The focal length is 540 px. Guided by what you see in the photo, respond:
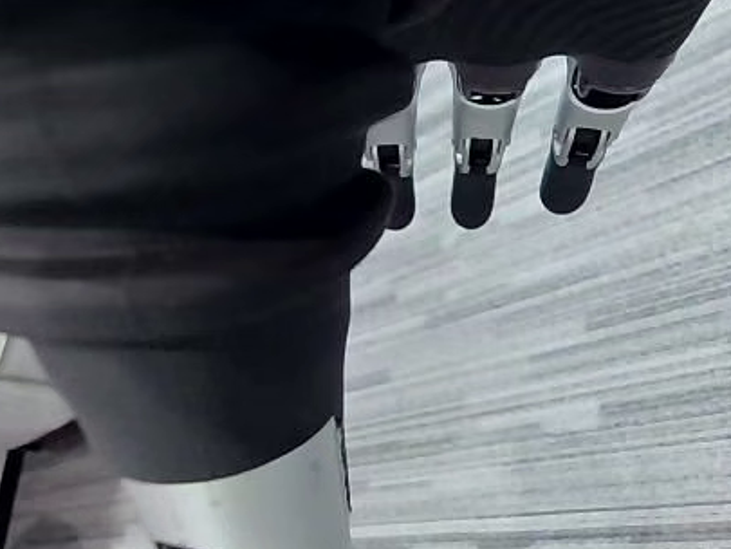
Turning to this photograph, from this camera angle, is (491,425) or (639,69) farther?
(491,425)

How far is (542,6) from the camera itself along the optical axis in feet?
0.25

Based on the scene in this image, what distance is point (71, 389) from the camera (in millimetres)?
62

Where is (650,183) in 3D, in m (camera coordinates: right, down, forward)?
(0.346, -0.111, 0.645)

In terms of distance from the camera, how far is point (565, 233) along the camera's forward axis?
2.318 ft

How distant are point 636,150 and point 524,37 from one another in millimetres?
684

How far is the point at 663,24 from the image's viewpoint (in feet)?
0.29

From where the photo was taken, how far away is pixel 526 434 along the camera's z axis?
0.65 metres

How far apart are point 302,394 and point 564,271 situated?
0.68 meters

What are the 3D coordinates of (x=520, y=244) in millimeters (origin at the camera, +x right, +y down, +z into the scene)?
(218, -42, 753)

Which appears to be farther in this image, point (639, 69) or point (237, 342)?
point (639, 69)

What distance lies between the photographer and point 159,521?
0.223 ft

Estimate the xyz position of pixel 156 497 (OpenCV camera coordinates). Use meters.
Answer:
(-0.025, 0.027, 0.066)

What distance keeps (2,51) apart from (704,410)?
24.75 inches

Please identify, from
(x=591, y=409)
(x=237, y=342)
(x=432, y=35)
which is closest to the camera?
(x=237, y=342)

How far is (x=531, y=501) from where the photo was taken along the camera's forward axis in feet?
2.02

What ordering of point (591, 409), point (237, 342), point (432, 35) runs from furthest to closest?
point (591, 409)
point (432, 35)
point (237, 342)

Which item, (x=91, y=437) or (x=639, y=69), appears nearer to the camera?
(x=91, y=437)

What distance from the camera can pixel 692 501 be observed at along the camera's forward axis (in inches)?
19.85

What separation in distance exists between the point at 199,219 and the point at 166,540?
0.149ft

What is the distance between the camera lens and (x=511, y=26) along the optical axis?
0.260 feet

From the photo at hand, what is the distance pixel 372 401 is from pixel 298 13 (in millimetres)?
840

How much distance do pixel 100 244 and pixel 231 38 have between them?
0.87 inches
